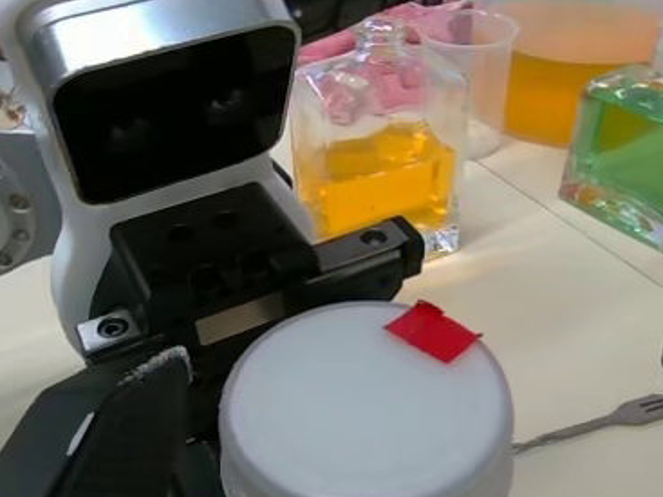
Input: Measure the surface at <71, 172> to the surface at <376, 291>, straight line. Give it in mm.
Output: 67 millimetres.
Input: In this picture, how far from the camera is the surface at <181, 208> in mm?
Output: 152 millimetres.
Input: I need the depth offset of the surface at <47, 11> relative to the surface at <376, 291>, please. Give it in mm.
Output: -48 millimetres.
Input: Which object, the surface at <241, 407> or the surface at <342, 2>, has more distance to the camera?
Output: The surface at <342, 2>.
